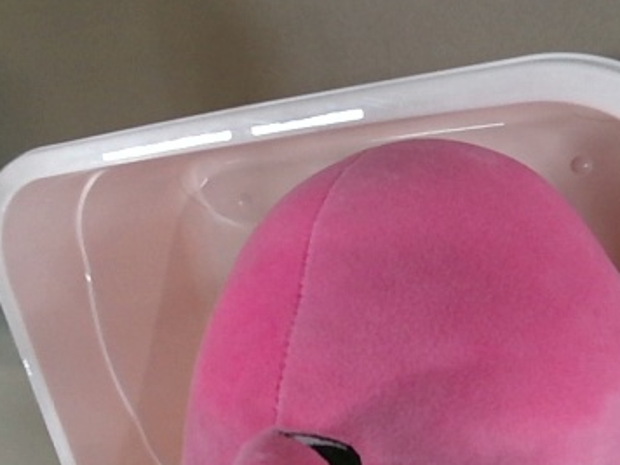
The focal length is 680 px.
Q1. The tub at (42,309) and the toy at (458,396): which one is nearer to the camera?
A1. the toy

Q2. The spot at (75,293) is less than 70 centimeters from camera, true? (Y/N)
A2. Y

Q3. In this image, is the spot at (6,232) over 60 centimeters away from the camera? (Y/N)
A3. N

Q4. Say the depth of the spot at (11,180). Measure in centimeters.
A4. about 31.2 centimeters

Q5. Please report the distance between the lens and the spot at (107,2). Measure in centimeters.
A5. about 42.9 centimeters

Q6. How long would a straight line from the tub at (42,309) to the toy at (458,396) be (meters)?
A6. about 0.266 meters

